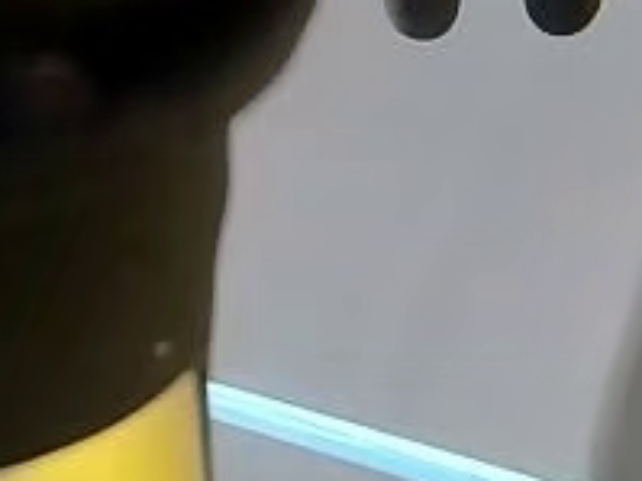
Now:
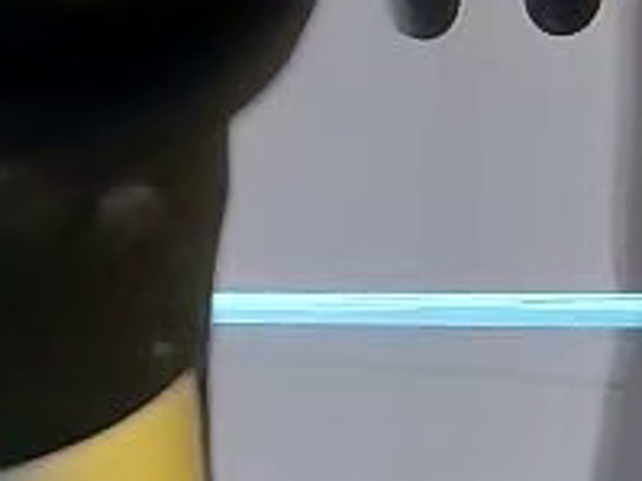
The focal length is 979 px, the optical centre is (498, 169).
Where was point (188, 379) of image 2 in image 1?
on the gripper
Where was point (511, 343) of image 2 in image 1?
out of view
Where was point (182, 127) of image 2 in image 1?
on the gripper
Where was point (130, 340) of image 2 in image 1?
on the gripper
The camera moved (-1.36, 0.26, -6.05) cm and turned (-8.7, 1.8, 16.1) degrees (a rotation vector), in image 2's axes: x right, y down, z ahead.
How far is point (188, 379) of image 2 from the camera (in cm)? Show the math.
Match in image 1: it moves with the camera, so can't triangulate
Estimated depth ≈ 7.5 cm
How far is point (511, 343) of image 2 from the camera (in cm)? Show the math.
Match in image 1: out of view, so can't triangulate
Estimated depth ≈ 100.1 cm
